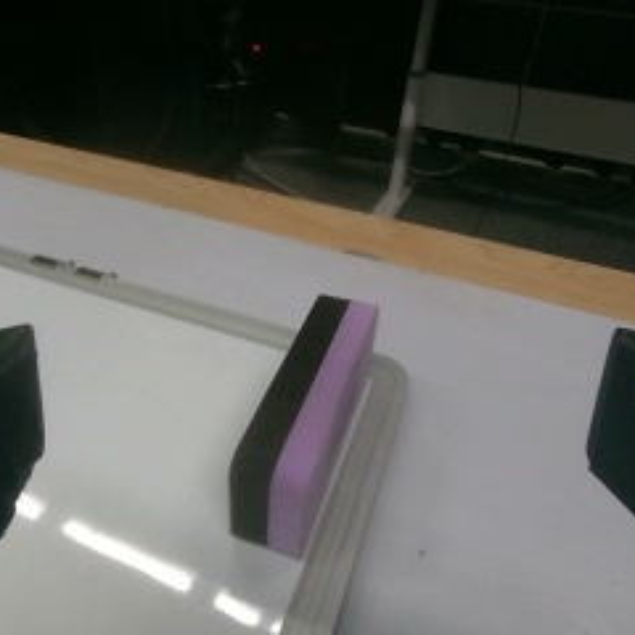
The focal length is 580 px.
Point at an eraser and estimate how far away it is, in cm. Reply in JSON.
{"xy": [305, 422], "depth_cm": 20.7}
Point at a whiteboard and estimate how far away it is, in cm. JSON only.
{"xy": [133, 384], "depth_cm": 28.9}
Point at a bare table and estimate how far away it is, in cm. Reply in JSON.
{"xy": [519, 437], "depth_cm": 28.0}
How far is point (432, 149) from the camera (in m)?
2.113
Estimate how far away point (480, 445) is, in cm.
27.5
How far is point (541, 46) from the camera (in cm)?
146.8
